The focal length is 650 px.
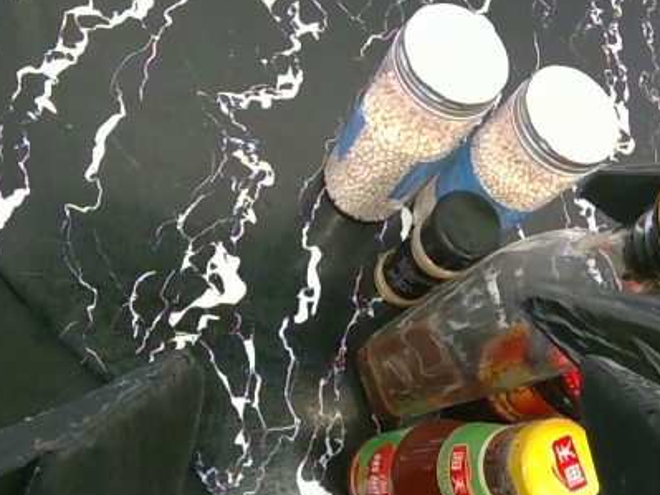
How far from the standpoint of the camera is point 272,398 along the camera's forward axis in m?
0.383

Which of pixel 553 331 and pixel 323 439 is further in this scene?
pixel 323 439

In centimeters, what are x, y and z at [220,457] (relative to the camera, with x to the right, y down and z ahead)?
(-6.1, 11.9, 36.5)

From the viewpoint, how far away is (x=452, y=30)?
31.7 centimetres

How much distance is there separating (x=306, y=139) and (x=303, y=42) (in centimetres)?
7.8

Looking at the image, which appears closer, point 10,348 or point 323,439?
point 10,348

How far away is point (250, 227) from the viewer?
1.364 ft

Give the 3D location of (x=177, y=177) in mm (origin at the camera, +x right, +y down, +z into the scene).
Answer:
(-93, -42, 415)

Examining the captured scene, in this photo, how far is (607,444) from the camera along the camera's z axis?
123 mm

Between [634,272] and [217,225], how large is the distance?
0.899ft

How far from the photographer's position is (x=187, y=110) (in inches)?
17.00

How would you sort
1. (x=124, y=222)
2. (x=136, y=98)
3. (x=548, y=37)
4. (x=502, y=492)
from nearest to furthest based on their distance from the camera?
(x=502, y=492)
(x=124, y=222)
(x=136, y=98)
(x=548, y=37)

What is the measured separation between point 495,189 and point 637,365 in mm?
197

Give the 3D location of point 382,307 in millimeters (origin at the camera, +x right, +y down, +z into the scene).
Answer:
(35, 39, 421)

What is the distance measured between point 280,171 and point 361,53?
4.70 inches

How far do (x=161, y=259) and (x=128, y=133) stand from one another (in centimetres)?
8.3

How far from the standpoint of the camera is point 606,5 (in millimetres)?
579

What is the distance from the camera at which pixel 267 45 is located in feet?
1.526

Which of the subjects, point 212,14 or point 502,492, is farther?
point 212,14

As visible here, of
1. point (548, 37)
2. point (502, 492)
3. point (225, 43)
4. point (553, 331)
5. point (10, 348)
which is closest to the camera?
point (553, 331)

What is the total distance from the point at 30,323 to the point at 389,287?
0.200 metres

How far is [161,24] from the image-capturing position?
1.471ft

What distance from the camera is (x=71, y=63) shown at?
422 mm
